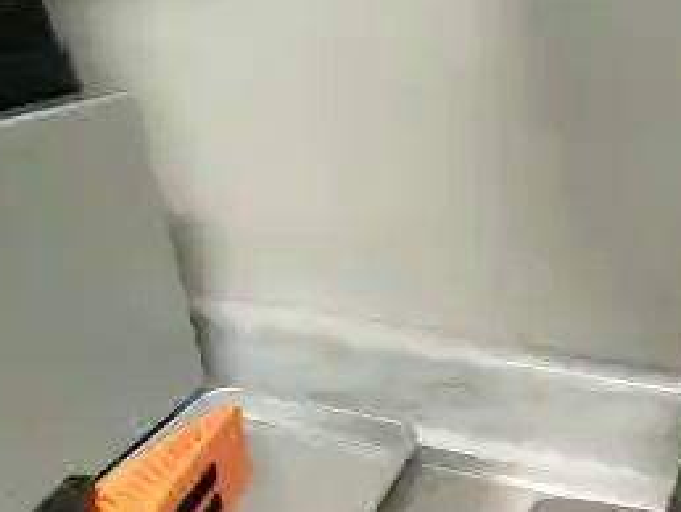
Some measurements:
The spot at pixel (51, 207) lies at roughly 0.517 m from the camera.
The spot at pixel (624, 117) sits 0.442 m from the camera.
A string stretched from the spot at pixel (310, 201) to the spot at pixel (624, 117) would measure 0.297 m.
